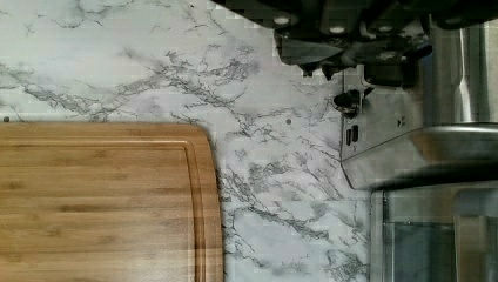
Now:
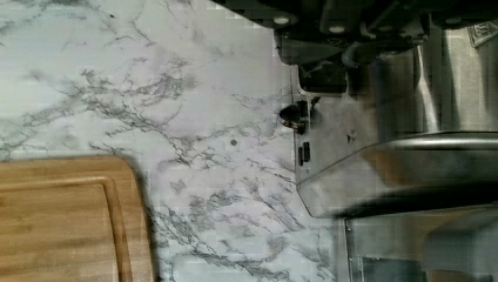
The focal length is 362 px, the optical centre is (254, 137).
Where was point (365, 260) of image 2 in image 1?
[397, 226]
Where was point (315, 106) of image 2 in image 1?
[367, 95]
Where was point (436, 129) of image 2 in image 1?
[470, 120]
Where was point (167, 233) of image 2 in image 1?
[230, 191]
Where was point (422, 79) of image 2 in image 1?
[463, 80]
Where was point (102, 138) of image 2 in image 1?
[181, 109]
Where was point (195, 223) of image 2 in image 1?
[253, 186]
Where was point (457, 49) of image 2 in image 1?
[492, 60]
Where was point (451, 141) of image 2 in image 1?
[481, 130]
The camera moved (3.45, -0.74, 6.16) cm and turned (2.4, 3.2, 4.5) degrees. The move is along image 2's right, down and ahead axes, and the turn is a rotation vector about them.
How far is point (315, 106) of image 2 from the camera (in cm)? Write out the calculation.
Same point in image 1: (367, 95)
Lens distortion: small
With the camera's turn undone = (367, 95) rotated by (-2.4, -3.2, -4.5) degrees = (342, 103)
Shift in x = 342 - 315 = 27 px
Pixels from centre = 342 - 254 = 88 px
Depth = (focal length × move right - pixels from centre × move ahead) / shift = (362 × 3.45 - 88 × 6.16) / 27 = (1248.9 - 542.08) / 27 = 706.82 / 27 = 26.2 cm
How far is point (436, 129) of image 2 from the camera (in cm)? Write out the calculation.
Same point in image 1: (470, 120)
Lens distortion: small
With the camera's turn undone = (470, 120) rotated by (-2.4, -3.2, -4.5) degrees = (442, 120)
Shift in y = 120 - 129 = -9 px, too small to triangulate
Estimated depth ≈ 16.9 cm
